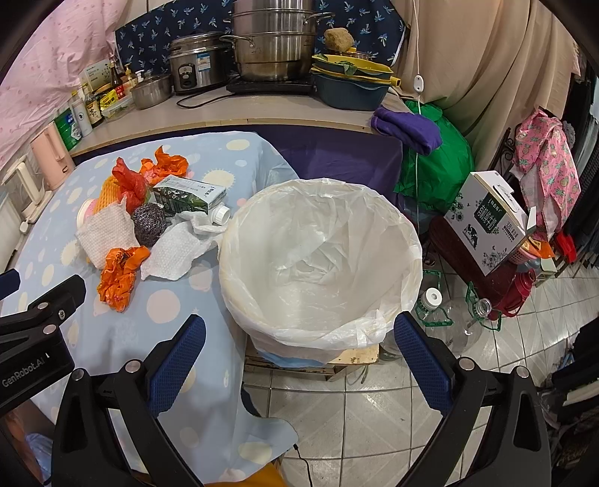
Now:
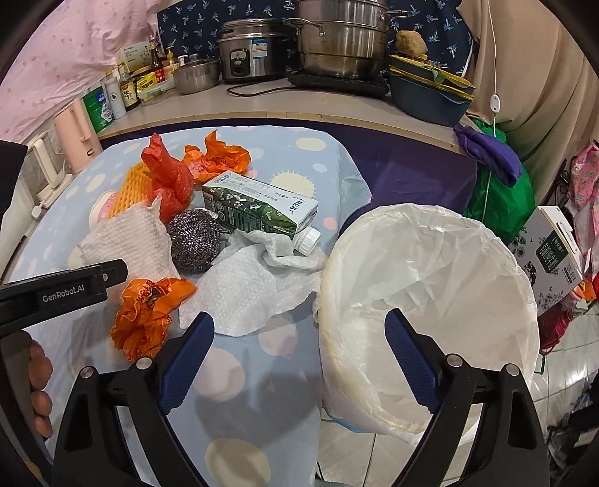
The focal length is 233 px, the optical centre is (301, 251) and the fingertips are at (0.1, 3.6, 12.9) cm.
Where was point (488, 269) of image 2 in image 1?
[378, 223]
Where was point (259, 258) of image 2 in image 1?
[189, 230]
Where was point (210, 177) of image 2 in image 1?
[159, 180]
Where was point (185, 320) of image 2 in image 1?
[144, 274]
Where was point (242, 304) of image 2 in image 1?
[179, 260]
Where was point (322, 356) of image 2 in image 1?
[220, 281]
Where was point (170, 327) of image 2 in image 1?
[135, 279]
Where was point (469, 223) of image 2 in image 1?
[353, 187]
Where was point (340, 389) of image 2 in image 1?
[229, 300]
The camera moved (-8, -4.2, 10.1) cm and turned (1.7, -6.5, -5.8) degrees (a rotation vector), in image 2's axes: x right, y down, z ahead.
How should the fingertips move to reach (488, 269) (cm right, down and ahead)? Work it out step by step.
In image 1: (378, 223)
Lens distortion: too large to triangulate
Depth ~ 22.4 cm
Right of the camera ~ 24.0 cm
Down from the camera ~ 2.3 cm
Offset = (right, down, depth) - fingertips = (24.0, 2.3, 22.4) - (0.1, 3.6, 12.9) = (23.9, -1.3, 9.5) cm
Between the fingers? no
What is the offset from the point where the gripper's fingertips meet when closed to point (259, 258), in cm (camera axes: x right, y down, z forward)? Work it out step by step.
In image 1: (189, 230)
Lens distortion: too large to triangulate
Depth ~ 21.4 cm
Right of the camera = (x - centre x) * depth / focal length = (259 - 301) * 21.4 / 233 = -3.9 cm
Down from the camera = (y - centre y) * depth / focal length = (258 - 251) * 21.4 / 233 = 0.6 cm
Offset = (right, down, depth) - fingertips = (-3.9, 0.6, 21.4) - (0.1, 3.6, 12.9) = (-4.0, -3.0, 8.5) cm
Between the fingers? no
